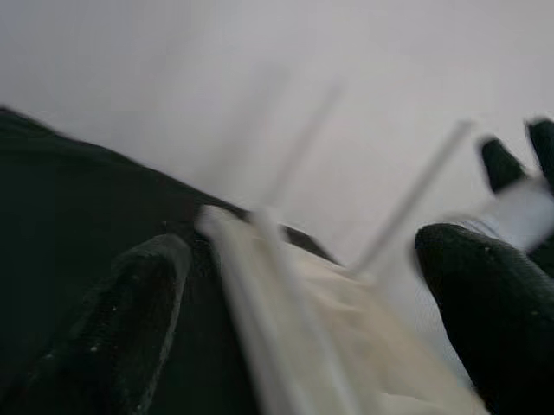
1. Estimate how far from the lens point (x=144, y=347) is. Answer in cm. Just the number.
7.0
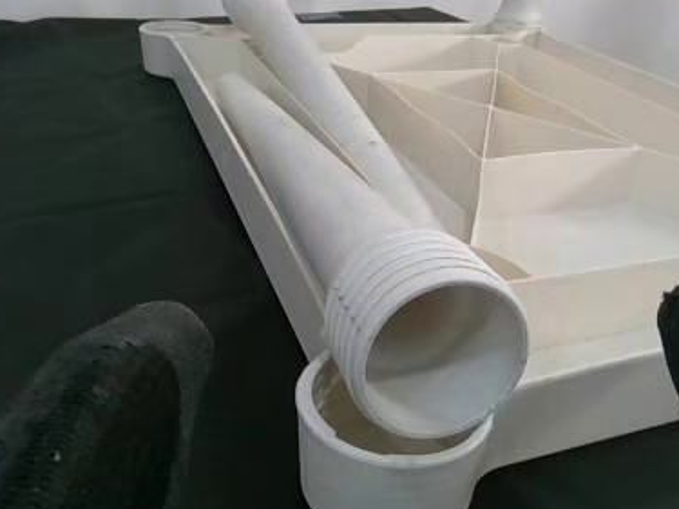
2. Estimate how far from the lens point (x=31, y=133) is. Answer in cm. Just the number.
44.8
